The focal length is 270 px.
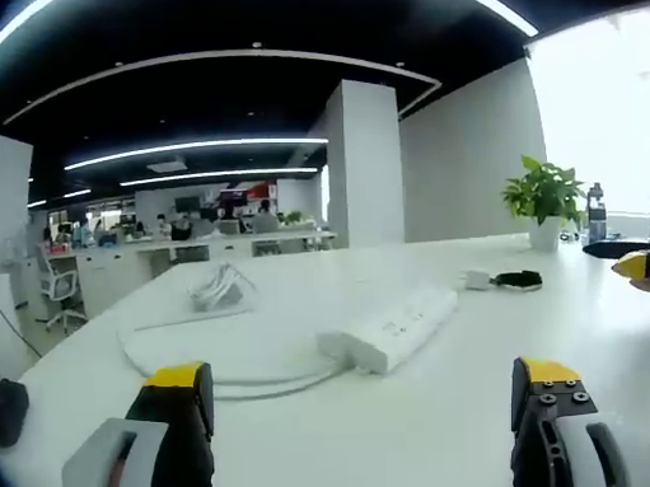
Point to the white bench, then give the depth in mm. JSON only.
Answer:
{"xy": [445, 427], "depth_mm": 133}

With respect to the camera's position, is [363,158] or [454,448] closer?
[454,448]

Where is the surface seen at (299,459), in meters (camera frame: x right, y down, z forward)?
(-0.020, 0.128, 0.122)

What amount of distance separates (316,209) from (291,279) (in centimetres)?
468.4

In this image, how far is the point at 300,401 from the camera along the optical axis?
0.591ft

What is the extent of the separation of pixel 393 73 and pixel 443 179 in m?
1.523

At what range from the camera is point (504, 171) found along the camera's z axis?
88.41 inches

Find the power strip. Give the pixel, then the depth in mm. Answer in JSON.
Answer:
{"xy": [391, 328], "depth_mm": 257}

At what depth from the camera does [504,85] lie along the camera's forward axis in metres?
2.003

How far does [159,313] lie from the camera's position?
38.6cm

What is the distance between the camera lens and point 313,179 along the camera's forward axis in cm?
532.5

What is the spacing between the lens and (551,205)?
2.318ft

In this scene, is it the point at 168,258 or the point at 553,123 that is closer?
the point at 553,123

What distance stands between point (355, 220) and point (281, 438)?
9.599 ft

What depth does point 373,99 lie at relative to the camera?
2.957 meters

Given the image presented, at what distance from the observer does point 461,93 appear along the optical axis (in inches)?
103.75

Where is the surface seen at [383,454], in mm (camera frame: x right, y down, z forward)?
(30, 126, 121)

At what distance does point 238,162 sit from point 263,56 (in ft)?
9.203

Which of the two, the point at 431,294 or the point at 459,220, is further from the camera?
the point at 459,220
